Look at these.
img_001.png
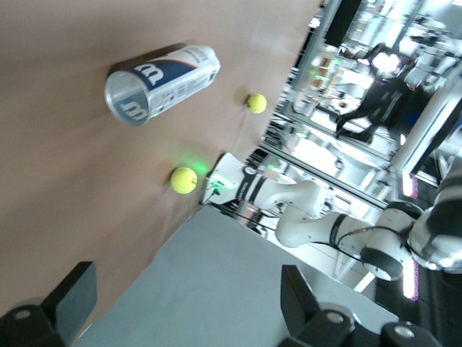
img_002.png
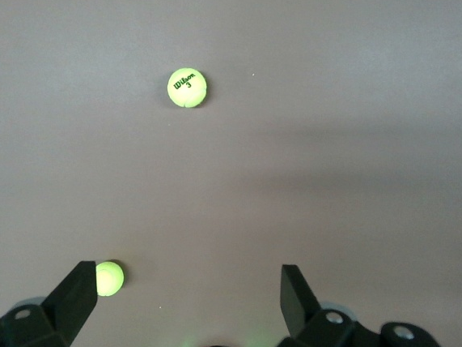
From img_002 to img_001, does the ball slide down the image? yes
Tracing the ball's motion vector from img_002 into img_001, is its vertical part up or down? down
